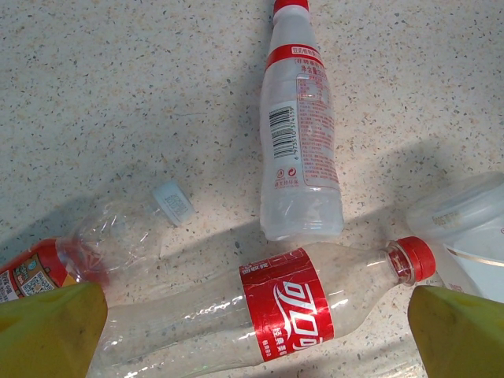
To set a cup at the far right of the pair in the image, next to which object should it go, the red cap at [419, 252] or the white bottle at [300, 193]?

the red cap

In a y-up frame laid over the photo, is the y component of the offset vector from the white bottle at [300, 193] toward the red cap at [419, 252] positive or negative?

negative

If the red cap at [419, 252] tows the white bottle at [300, 193] behind it, which way is the pair heading in the image, left or right?

right

If the gripper ignored the item closer to the image's top edge, which of the red cap at [419, 252] or the white bottle at [300, 193] would it pick?

the red cap

